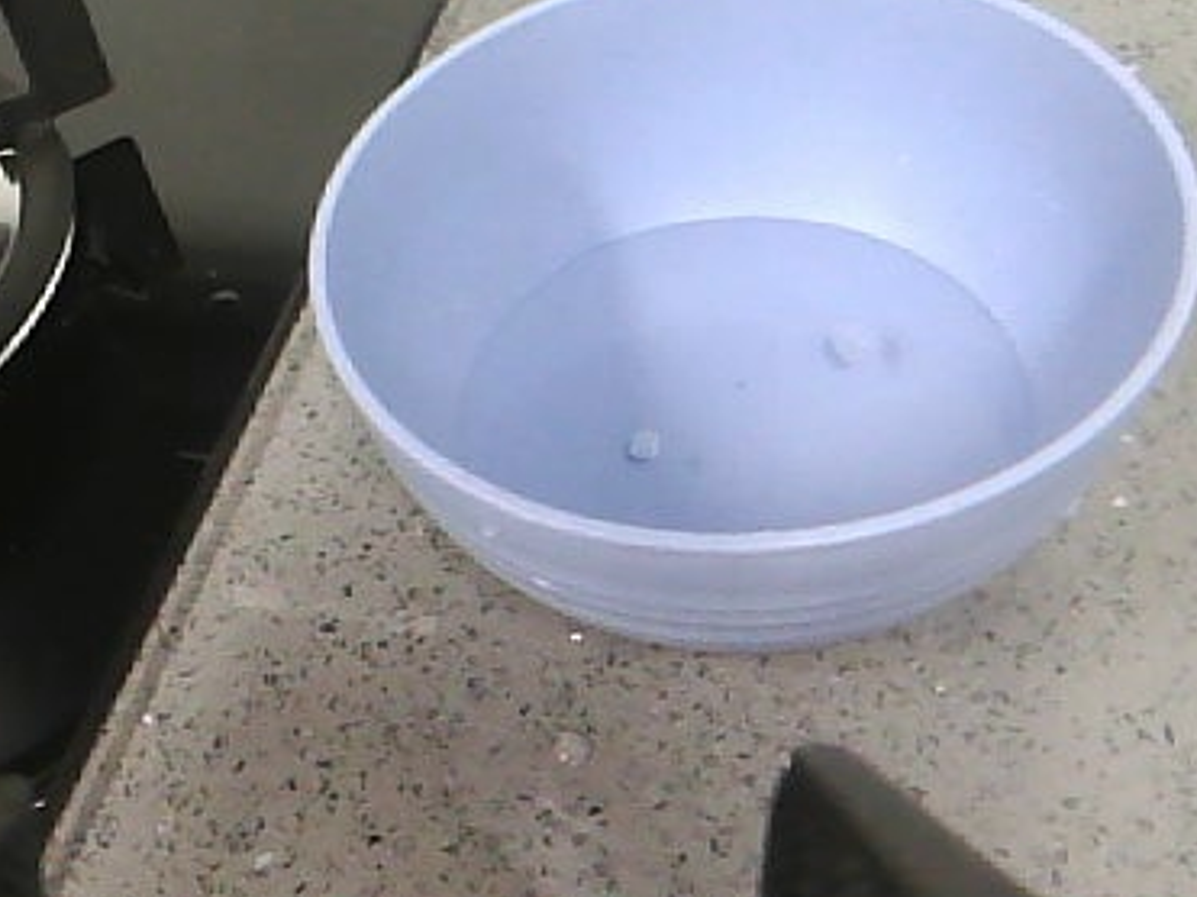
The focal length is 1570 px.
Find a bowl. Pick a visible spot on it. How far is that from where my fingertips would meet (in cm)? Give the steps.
Where the fingertips would meet: pixel (418, 876), depth: about 11.7 cm
Bowl: pixel (753, 288), depth: about 34.0 cm
Forward = object depth - fingertip depth = 34.0 - 11.7 = 22.3 cm
Right of the fingertips: about 7.3 cm
Down from the fingertips: about -6.6 cm
Distance = sqrt(forward^2 + right^2 + down^2) = sqrt(22.3^2 + 7.3^2 + (-6.6)^2) = 24.4 cm
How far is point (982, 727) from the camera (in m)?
0.280
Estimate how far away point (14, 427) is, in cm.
36.5
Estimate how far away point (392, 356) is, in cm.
30.4
